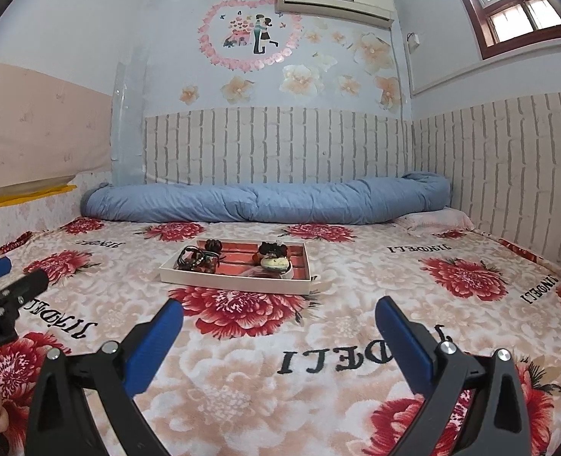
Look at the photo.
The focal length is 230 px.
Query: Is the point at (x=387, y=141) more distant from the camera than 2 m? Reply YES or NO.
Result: NO
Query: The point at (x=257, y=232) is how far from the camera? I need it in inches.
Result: 35 in
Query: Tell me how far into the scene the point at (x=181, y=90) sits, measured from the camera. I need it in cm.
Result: 125 cm
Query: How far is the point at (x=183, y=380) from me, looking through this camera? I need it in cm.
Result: 23 cm
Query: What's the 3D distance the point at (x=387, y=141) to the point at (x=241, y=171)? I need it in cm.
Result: 99 cm
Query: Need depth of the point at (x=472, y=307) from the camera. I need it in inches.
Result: 14 in
